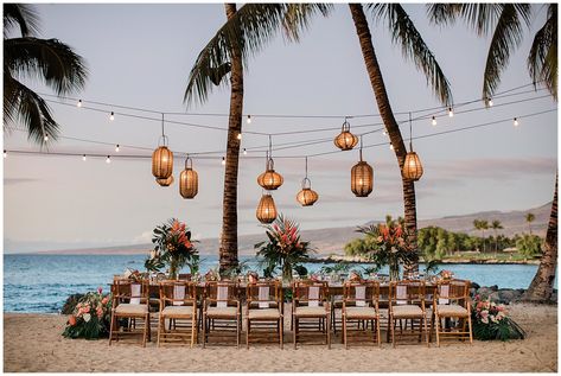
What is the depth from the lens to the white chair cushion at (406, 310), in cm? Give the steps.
Opposite edges: (390, 312), (423, 312)
Actual span across the line of sight ≈ 37.0 cm
Span in pixels = 423 − 390 = 33 px
Focal length ≈ 700 px
Depth = focal length × actual span ÷ span in pixels = 700 × 37.0 ÷ 33 = 784.8 cm
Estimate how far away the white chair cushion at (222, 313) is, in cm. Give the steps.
Opposite edges: (205, 313), (238, 312)
Actual span across the line of sight ≈ 36.3 cm
Span in pixels = √((238 − 205)² + (313 − 312)²) = 33 px
Depth = focal length × actual span ÷ span in pixels = 700 × 36.3 ÷ 33 = 770.0 cm
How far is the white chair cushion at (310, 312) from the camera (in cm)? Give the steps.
Opposite edges: (293, 312), (327, 311)
Actual span across the line of sight ≈ 38.0 cm
Span in pixels = √((327 − 293)² + (312 − 311)²) = 34 px
Depth = focal length × actual span ÷ span in pixels = 700 × 38.0 ÷ 34 = 782.4 cm
